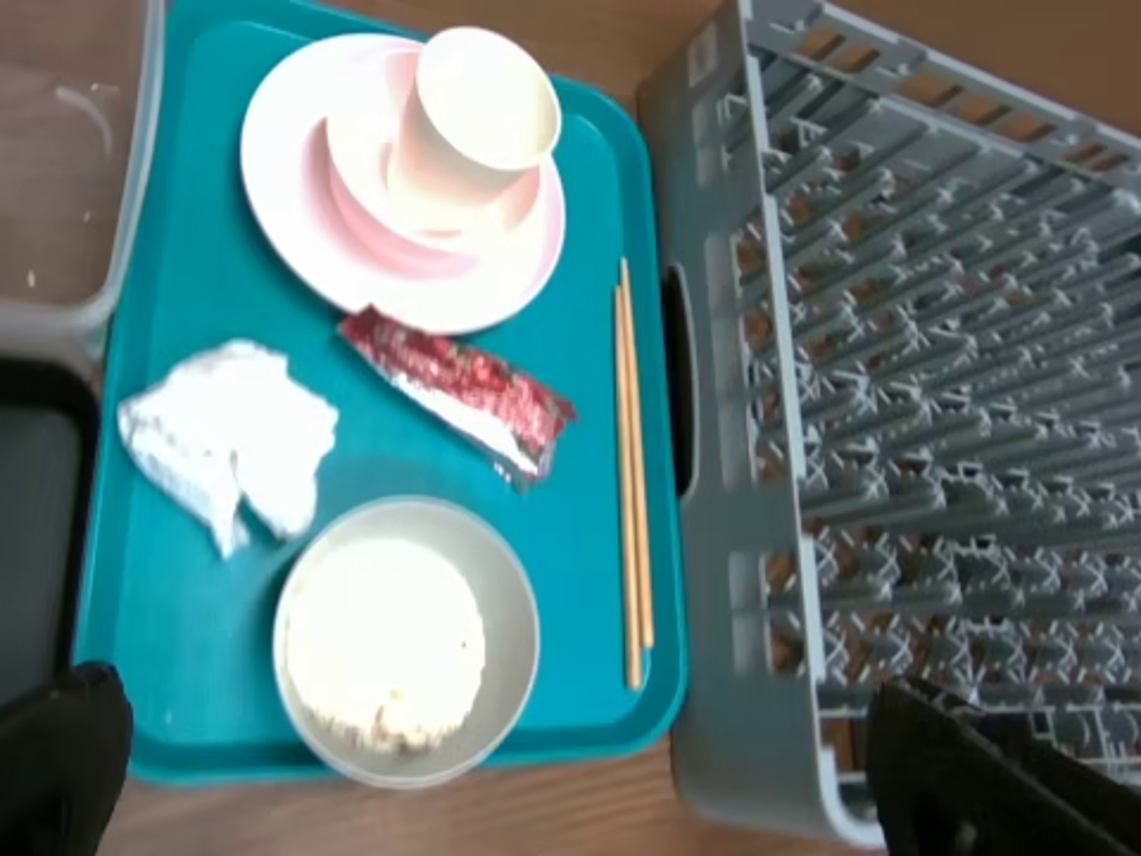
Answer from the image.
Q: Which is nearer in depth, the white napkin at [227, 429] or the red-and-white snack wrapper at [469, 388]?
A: Going with the white napkin.
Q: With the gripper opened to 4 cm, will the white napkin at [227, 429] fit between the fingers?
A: no
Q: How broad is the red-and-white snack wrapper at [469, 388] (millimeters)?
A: Roughly 40 mm.
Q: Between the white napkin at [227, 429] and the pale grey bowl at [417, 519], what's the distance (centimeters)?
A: roughly 9.5 cm
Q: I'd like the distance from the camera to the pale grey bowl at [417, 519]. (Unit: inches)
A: Its depth is about 14.3 in.
